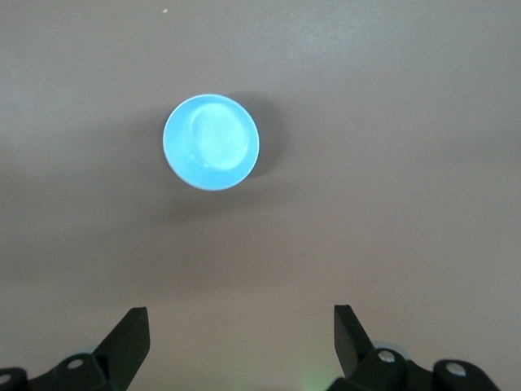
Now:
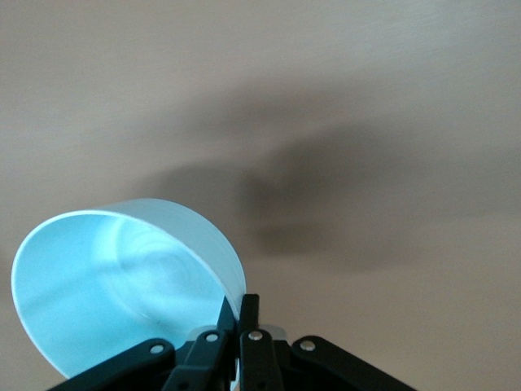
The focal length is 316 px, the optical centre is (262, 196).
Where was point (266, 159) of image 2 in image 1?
[163, 113]
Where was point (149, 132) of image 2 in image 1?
[89, 90]
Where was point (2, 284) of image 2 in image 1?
out of view
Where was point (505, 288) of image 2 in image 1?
[290, 191]
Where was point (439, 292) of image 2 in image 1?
[259, 195]
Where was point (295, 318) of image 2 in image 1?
[180, 216]
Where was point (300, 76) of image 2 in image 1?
[183, 67]
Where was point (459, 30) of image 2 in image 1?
[259, 54]
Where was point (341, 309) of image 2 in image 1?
[208, 209]
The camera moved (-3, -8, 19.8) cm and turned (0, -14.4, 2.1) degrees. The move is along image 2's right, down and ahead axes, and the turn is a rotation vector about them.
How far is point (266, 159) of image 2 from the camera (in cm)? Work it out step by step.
Same point in image 1: (163, 113)
Lens distortion: small
With the camera's turn undone = (163, 113) rotated by (0, 14.4, -2.1) degrees = (243, 119)
Disparity in y = 119 - 159 = -40 px
Pixels from centre = 119 - 196 = -77 px
Depth = (focal length * move down - pixels from centre * move ahead) / disparity = (316 * (-8) - (-77) * 19.8) / (-40) = (-2528 - (-1524.6)) / (-40) = -1003.4 / (-40) = 25.1 cm
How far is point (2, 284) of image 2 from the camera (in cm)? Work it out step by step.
Same point in image 1: out of view, so can't triangulate
Depth ~ 38.2 cm
